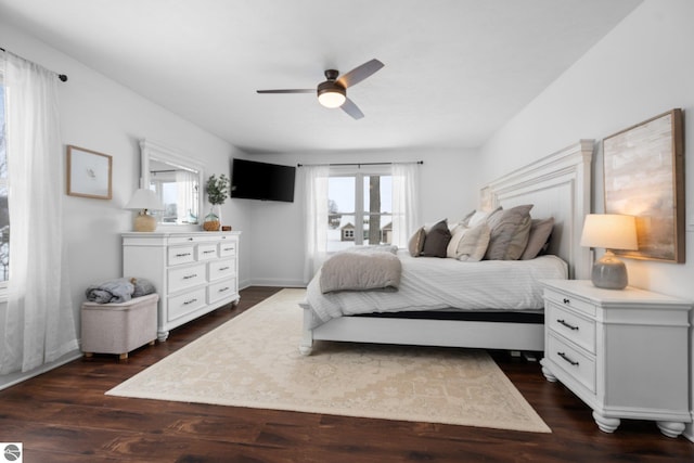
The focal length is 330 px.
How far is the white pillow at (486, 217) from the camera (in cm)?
366.1
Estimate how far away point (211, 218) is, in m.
4.309
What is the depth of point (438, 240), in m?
3.330
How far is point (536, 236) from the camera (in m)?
2.807
